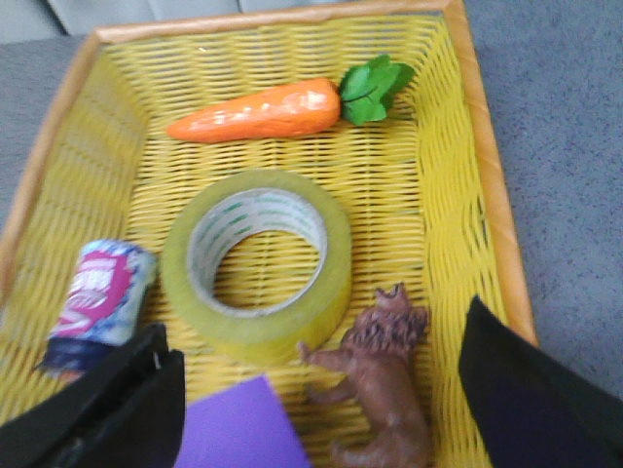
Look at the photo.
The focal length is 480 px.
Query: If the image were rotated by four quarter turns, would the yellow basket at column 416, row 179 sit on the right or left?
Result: Right
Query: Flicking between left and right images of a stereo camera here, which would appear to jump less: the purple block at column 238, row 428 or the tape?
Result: The tape
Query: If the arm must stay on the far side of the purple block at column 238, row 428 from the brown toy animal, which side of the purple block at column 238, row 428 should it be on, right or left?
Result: Left
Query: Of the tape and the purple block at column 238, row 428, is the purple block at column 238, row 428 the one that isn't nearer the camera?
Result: No
